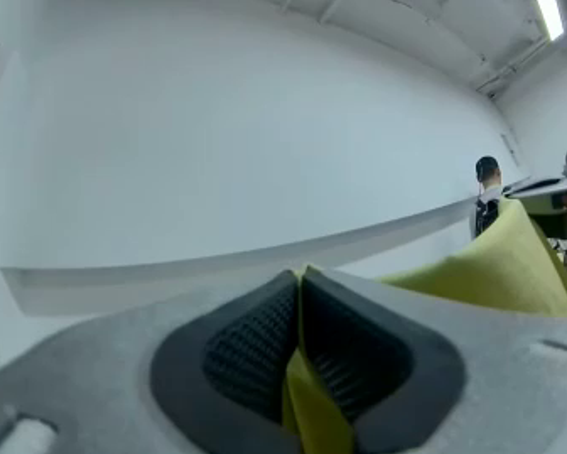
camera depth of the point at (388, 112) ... 154 centimeters.
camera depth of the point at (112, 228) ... 73 centimeters.
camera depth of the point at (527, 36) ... 197 centimeters.
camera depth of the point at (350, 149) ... 126 centimeters.
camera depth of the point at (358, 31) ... 170 centimeters.
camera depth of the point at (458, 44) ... 189 centimeters.
